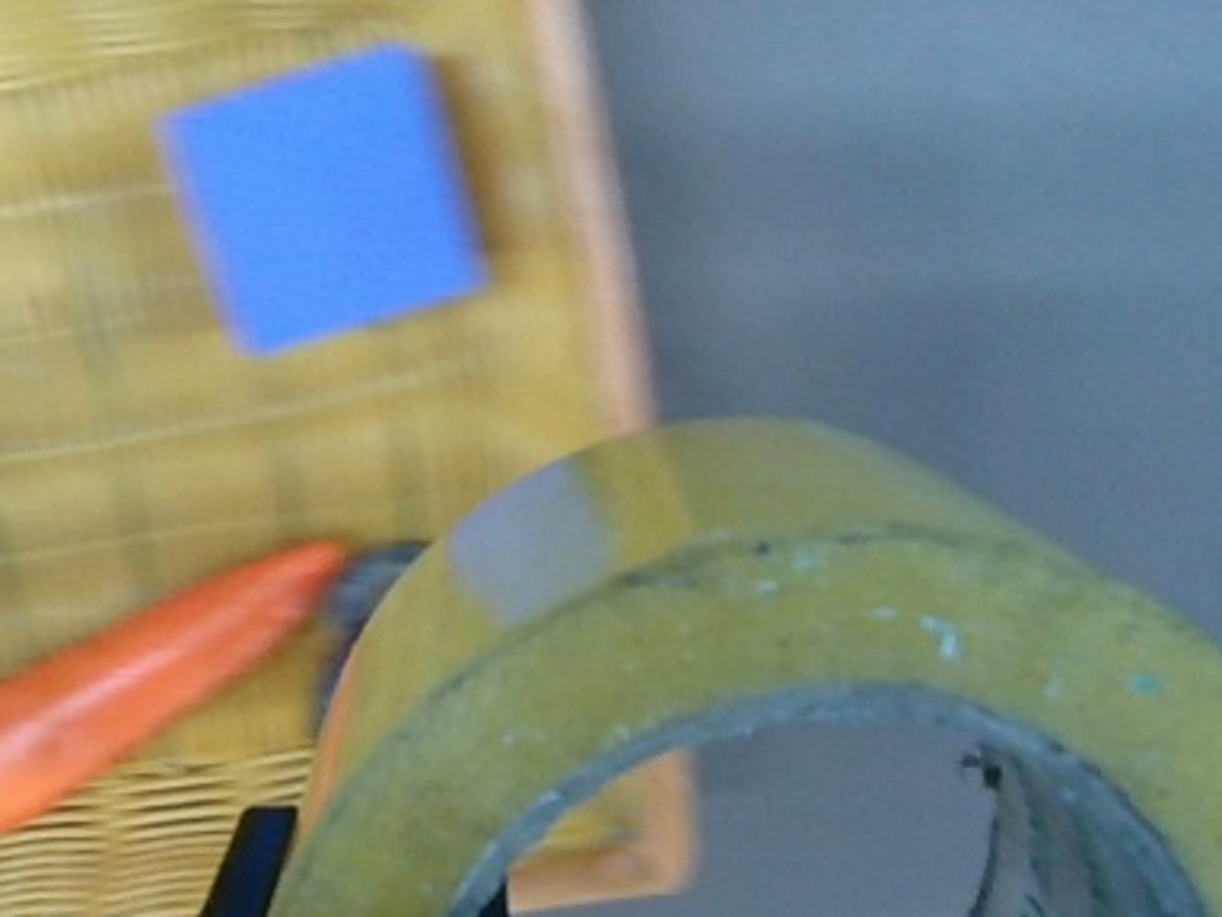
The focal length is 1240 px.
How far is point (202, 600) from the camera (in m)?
0.363
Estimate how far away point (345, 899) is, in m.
0.116
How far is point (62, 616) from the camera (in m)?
0.382
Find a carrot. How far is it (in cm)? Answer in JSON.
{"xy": [132, 679], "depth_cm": 36.0}
